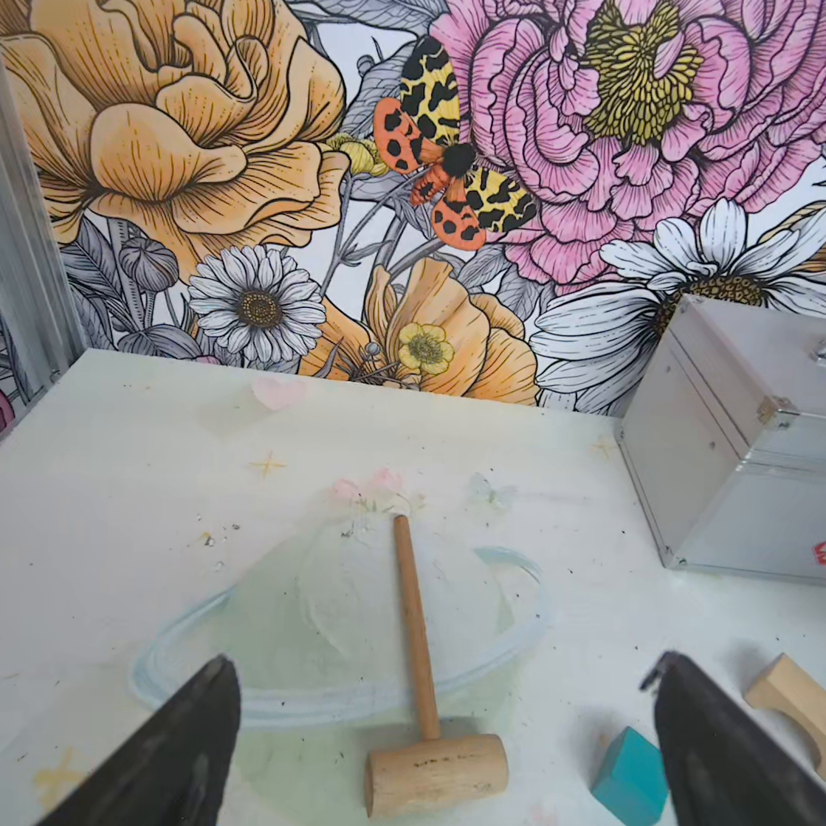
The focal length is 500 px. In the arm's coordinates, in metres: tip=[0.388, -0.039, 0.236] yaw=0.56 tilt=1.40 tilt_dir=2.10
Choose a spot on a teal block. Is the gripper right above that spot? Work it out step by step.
Teal block: pixel (629, 780)
Spot straight below the gripper: below the image
Gap right in the image ≈ 0.132 m
Gap up in the image ≈ 0.056 m
Image right, in the arm's axes = (cos(yaw), sin(yaw)) = (cos(0.56), sin(0.56)) = (0.847, 0.531)
Image up, in the arm's axes = (-sin(yaw), cos(yaw)) = (-0.531, 0.847)
Move = gap right · image right + gap up · image up = 0.132 · (0.847, 0.531) + 0.056 · (-0.531, 0.847) = (0.082, 0.118) m
Goal = tip + move = (0.388, -0.039) + (0.082, 0.118) = (0.470, 0.079) m
Length of the move = √(0.082² + 0.118²) = 0.144 m
Lined up (within 0.02 m)? 0.144 ≥ 0.02, so no
